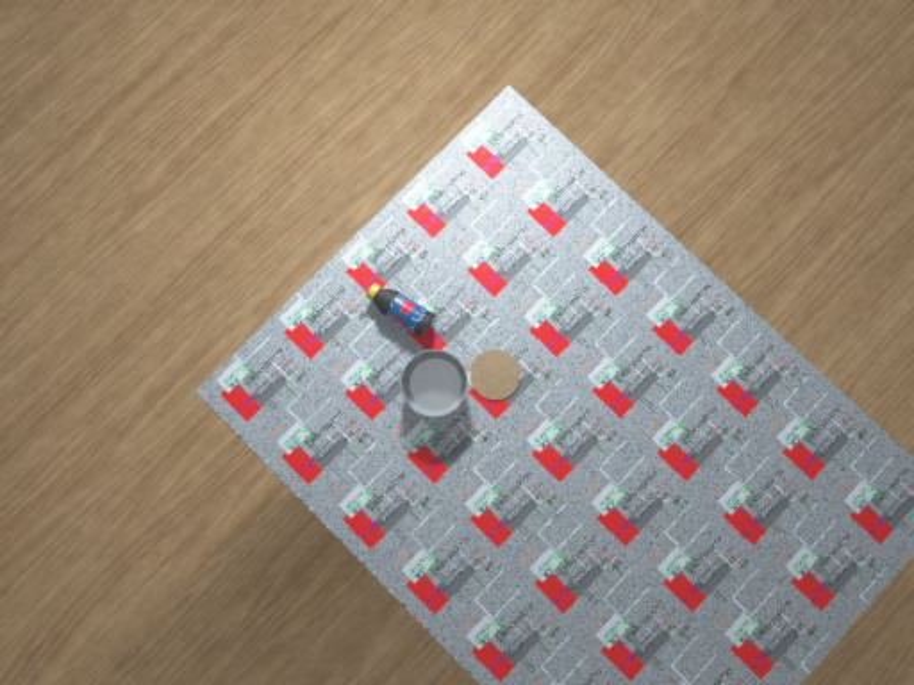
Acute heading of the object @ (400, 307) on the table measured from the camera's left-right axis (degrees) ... 32
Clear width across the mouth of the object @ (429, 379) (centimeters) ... 11.5
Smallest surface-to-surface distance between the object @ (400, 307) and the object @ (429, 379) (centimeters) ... 3.2
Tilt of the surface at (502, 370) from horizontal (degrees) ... 0
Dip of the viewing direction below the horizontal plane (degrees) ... 84
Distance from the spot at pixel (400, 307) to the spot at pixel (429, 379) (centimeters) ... 14.3
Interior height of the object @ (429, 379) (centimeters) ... 5.8
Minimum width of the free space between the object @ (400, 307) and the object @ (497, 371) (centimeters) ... 10.5
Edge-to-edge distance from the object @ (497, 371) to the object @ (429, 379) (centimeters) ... 1.5
